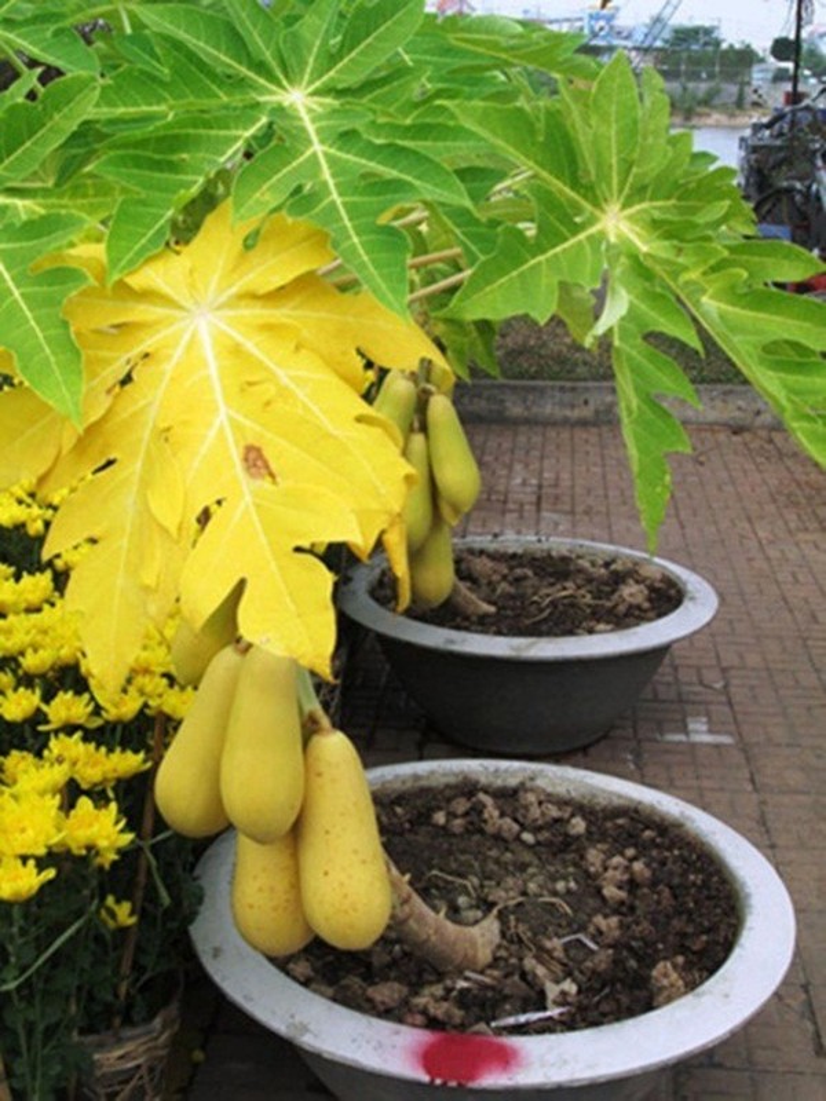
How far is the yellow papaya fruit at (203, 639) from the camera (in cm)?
191.0
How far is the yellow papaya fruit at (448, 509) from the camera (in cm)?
279.7
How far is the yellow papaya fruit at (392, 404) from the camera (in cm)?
293.0
